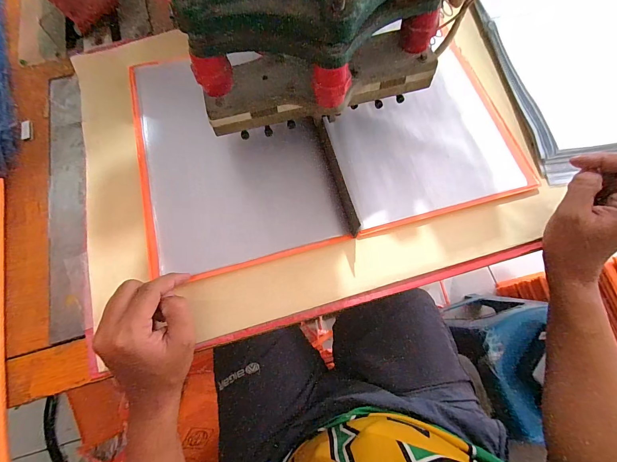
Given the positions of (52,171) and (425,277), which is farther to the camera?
(52,171)

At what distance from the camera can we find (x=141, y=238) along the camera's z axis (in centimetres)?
37.2

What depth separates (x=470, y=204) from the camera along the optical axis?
379 mm

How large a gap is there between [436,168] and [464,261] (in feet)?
0.403

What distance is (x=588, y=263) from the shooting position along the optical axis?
0.319 m

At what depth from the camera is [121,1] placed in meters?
0.490

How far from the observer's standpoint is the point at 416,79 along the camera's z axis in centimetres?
35.4

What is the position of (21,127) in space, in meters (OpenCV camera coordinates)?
(-0.405, -0.146, 0.430)

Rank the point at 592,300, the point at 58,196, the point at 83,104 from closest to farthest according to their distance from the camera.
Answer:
1. the point at 592,300
2. the point at 58,196
3. the point at 83,104

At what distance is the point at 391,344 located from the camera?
47.7 centimetres

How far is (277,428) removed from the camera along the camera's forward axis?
1.434 ft

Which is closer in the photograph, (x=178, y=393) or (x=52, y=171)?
(x=178, y=393)

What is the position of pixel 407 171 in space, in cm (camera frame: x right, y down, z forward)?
(12.7, -7.7, 39.2)

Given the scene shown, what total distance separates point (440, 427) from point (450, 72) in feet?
1.633

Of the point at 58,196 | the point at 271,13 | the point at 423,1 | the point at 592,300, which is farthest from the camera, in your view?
the point at 58,196

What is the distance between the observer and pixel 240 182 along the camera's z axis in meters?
0.404

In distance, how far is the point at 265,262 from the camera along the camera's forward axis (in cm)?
37.0

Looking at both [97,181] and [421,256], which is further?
[97,181]

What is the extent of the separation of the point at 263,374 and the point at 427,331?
10.70 inches

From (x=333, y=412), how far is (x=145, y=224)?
366mm

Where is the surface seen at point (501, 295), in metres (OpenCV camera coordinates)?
(0.711, 0.238, 1.120)

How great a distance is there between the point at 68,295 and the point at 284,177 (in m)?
0.292

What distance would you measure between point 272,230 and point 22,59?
501mm
